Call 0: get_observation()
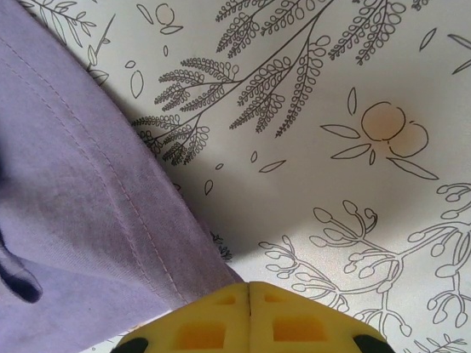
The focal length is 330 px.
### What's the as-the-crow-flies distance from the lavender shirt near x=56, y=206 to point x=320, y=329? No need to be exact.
4 inches

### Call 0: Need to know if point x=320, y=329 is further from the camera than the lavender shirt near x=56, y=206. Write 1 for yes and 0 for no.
0

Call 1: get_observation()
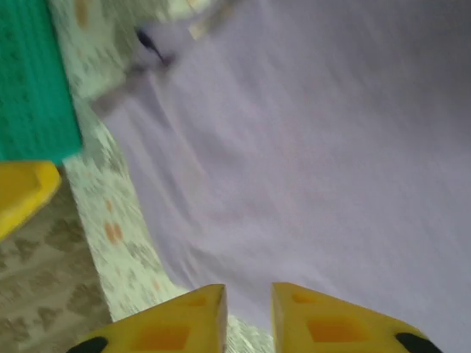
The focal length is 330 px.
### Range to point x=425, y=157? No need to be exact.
6 inches

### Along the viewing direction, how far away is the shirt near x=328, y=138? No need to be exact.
7 inches

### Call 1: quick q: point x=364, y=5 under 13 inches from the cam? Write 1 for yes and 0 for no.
1

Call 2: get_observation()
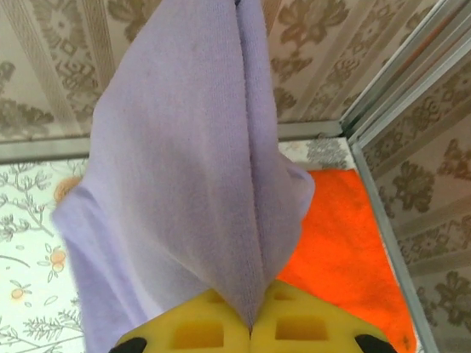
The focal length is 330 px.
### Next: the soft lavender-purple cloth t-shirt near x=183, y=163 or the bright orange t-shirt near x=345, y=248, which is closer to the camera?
the soft lavender-purple cloth t-shirt

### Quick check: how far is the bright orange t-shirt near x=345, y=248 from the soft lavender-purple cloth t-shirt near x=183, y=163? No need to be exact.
12 inches

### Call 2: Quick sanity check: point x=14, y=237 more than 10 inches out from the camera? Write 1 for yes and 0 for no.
1

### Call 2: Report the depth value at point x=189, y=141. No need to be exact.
4 inches

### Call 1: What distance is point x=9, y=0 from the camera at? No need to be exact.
16 inches

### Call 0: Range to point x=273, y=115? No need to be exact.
4 inches

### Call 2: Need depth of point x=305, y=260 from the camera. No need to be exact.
14 inches

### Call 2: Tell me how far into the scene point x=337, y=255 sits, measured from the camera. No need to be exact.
14 inches

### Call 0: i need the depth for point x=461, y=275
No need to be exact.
4 inches

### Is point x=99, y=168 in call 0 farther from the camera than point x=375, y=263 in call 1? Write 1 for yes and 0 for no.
0

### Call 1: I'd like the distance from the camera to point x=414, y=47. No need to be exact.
5 inches

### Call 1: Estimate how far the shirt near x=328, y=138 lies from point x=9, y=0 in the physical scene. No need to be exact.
17 inches

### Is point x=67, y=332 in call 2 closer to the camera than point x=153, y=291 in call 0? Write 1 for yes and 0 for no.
0

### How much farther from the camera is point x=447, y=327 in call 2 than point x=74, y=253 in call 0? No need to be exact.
10 inches

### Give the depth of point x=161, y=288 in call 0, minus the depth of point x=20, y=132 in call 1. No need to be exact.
-12 inches

